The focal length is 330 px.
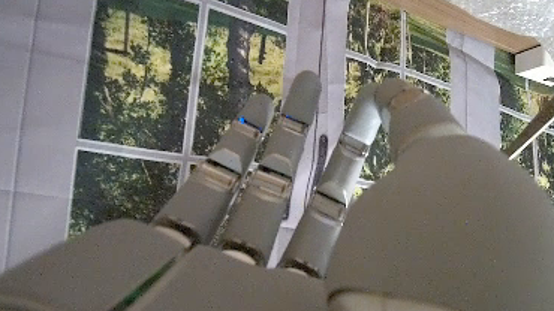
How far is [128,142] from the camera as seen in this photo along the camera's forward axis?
1.502 feet

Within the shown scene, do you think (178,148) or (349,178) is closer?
(349,178)

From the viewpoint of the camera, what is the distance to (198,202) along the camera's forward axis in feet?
0.37

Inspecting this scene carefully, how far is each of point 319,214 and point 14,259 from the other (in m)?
0.42

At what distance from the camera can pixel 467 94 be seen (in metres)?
0.62

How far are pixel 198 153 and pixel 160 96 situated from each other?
79mm

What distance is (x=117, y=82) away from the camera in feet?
1.51

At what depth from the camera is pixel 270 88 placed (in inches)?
20.02

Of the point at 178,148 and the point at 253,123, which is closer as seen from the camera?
the point at 253,123

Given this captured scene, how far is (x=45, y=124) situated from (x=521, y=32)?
627 millimetres

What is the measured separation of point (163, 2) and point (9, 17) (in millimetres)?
153

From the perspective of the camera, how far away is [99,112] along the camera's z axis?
1.481ft

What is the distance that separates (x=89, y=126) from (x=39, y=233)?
121 millimetres

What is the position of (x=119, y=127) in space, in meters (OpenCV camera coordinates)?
(-0.183, -0.028, 0.456)

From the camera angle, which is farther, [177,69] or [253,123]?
[177,69]

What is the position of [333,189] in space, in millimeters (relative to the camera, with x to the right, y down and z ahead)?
(24, 13, 135)

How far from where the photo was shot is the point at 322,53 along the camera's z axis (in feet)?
1.77

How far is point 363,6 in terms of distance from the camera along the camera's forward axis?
0.58m

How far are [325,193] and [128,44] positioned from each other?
407 mm

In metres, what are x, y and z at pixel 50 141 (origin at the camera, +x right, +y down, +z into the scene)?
(-0.243, -0.011, 0.435)

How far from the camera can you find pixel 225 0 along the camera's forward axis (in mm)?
507
